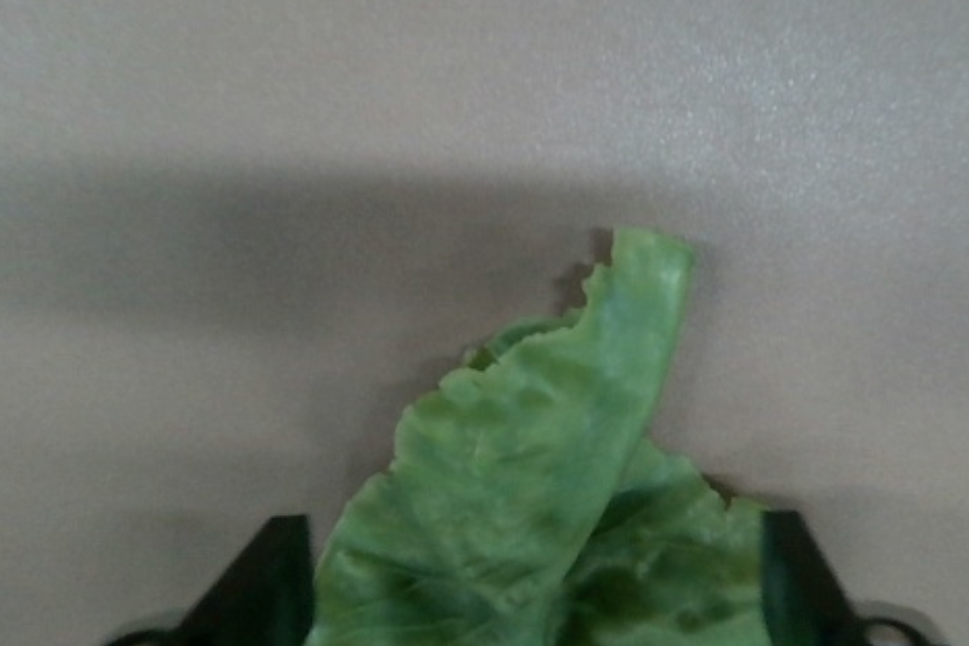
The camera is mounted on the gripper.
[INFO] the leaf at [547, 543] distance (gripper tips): 0.013 m
